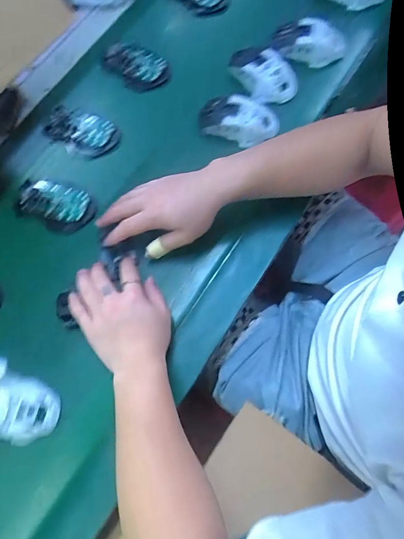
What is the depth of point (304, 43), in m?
0.56
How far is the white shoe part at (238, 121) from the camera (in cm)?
55.4
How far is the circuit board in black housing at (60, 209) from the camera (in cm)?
53.2
